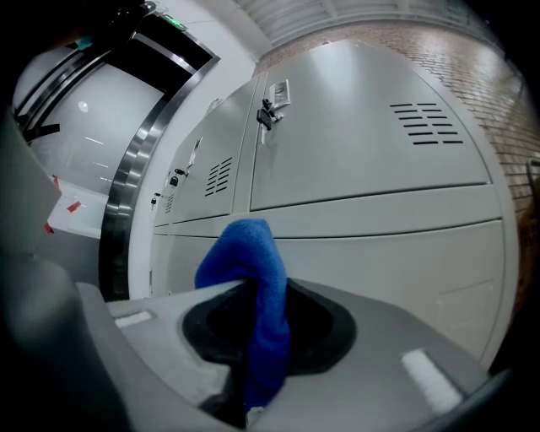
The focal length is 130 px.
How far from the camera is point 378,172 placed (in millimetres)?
85

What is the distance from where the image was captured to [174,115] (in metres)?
0.560

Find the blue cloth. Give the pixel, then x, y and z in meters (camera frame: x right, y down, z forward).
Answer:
(271, 291), at (0.000, 0.057, 0.085)

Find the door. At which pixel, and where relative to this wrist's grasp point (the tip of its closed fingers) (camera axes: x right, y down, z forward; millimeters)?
(362, 252), offset (75, -25, -26)

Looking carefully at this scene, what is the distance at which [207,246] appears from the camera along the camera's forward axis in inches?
7.12

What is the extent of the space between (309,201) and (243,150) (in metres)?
0.142

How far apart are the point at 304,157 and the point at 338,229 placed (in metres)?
0.082

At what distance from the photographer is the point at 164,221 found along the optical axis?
356mm

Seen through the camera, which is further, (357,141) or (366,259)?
(357,141)

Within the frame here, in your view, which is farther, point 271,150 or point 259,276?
point 271,150

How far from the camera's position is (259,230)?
9.9 cm

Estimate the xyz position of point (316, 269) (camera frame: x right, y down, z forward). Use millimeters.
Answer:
(38, 45, 96)

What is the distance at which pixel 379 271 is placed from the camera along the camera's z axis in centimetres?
7.1

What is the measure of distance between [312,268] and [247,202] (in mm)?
105

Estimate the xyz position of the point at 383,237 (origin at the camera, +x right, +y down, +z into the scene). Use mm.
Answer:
(83, 17, 75)

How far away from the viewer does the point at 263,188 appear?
0.481 ft

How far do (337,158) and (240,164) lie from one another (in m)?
0.134

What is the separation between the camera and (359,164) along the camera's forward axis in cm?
9.4

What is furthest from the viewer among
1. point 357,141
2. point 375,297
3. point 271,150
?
point 271,150
